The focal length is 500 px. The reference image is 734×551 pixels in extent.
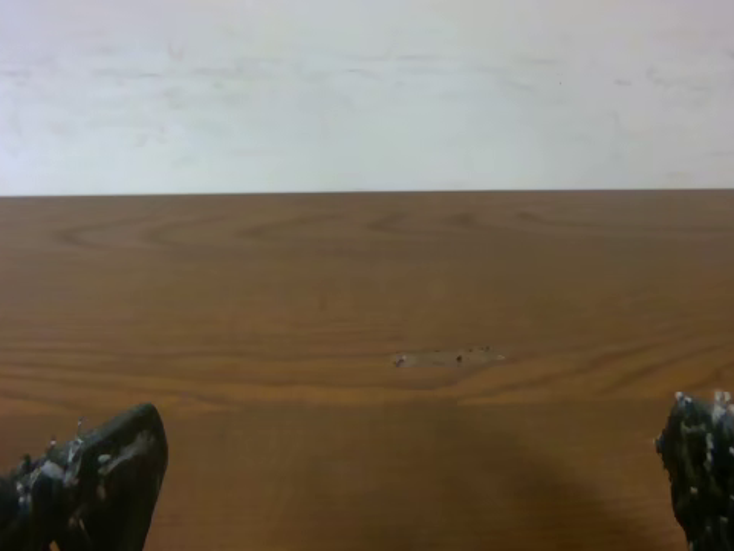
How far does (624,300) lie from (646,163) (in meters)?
0.260

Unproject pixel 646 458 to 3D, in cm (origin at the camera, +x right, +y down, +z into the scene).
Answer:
(16.4, 10.8, 28.0)

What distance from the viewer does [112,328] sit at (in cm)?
40.2

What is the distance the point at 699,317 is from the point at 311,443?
326 millimetres

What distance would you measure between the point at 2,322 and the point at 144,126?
264 millimetres

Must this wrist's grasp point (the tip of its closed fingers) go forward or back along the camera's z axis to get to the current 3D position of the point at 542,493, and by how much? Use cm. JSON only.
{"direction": "forward", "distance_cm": 17.0}

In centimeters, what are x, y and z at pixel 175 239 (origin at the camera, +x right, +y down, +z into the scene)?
(-19.5, -3.7, 52.2)

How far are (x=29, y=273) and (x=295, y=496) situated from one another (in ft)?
1.178

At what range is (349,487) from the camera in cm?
27.4

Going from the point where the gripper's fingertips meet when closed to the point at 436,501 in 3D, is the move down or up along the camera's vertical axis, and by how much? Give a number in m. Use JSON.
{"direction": "down", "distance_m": 0.087}

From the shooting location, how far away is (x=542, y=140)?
0.568 metres

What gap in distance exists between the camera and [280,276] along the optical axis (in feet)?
1.508

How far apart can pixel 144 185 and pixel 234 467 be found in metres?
0.434

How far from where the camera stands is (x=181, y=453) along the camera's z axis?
0.298 metres

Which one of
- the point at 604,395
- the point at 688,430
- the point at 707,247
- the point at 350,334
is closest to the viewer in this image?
the point at 688,430

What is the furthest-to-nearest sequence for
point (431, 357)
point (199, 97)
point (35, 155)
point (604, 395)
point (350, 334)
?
point (35, 155), point (199, 97), point (350, 334), point (431, 357), point (604, 395)

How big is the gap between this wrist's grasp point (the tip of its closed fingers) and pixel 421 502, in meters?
0.192

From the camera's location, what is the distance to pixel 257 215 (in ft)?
1.858

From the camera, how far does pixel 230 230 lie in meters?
0.539

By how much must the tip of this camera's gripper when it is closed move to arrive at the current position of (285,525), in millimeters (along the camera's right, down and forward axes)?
(-48, 94, 163)

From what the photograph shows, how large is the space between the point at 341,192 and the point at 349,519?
42.3 centimetres

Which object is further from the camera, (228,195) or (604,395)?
(228,195)

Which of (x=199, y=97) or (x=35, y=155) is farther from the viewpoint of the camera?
(x=35, y=155)

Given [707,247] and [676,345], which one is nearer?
[676,345]

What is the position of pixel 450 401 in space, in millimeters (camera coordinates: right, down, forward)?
(55, 83, 323)

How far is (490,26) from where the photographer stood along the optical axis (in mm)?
508

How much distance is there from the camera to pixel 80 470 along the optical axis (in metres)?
0.074
